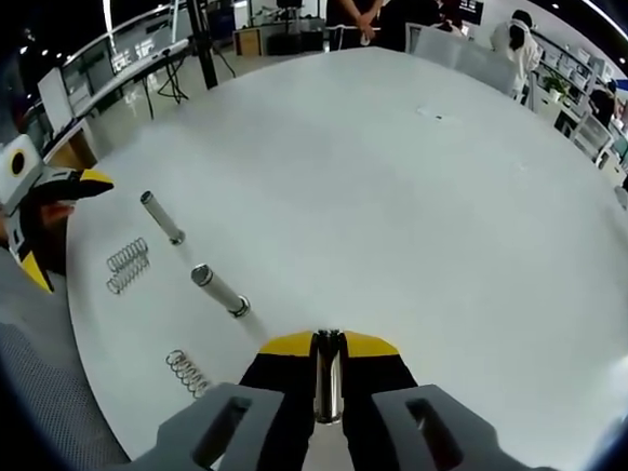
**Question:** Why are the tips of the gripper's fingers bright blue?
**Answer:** They aren't blue; they're yellow.

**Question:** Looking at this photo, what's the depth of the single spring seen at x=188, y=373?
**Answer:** 12.3 centimeters

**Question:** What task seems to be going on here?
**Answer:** Someone seems to be using grippers to handle small metal pins and springs, perhaps to put them together.

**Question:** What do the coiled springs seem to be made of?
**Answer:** Metal wire

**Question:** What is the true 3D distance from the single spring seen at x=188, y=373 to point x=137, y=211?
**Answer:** 20.0 centimeters

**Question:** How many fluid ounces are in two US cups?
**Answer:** 16 fluid ounces

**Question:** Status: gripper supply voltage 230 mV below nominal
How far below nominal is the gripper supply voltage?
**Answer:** The gripper supply voltage is 230 mV below nominal.

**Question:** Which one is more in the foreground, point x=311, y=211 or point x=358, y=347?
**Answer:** point x=358, y=347

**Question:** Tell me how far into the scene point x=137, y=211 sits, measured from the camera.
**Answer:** 21.7 centimeters

